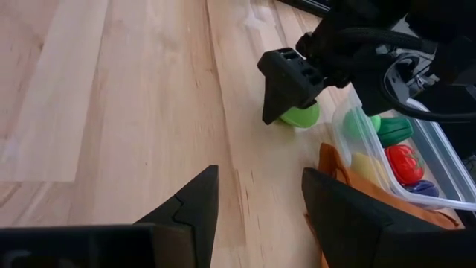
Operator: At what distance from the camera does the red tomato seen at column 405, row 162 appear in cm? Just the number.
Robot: 31.7
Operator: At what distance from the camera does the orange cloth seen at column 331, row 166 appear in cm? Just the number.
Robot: 28.2
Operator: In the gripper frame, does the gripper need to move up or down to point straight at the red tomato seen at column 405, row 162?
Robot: down
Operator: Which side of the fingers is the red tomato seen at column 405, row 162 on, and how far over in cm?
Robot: right: 21.3
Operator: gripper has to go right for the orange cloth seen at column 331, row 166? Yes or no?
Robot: Yes.
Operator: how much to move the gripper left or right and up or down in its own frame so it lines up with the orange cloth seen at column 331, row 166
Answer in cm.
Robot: right: 10.0, then down: 7.6
